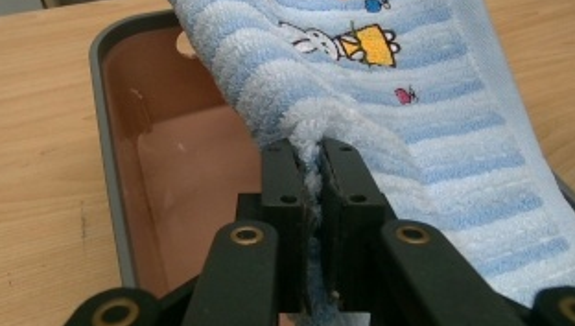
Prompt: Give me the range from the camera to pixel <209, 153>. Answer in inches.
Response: Approximately 11.7 in.

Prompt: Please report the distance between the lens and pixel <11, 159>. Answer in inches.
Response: About 11.1 in from the camera.

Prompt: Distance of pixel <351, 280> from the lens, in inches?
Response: It's 3.2 in away.

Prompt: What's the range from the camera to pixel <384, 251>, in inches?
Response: Somewhere near 2.8 in.

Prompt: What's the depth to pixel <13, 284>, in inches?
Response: I'd estimate 8.9 in.

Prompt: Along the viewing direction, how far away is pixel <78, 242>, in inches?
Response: Somewhere near 9.7 in.

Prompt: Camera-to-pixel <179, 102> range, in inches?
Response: Maybe 12.1 in.

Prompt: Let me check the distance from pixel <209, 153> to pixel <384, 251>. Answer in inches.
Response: About 9.4 in apart.

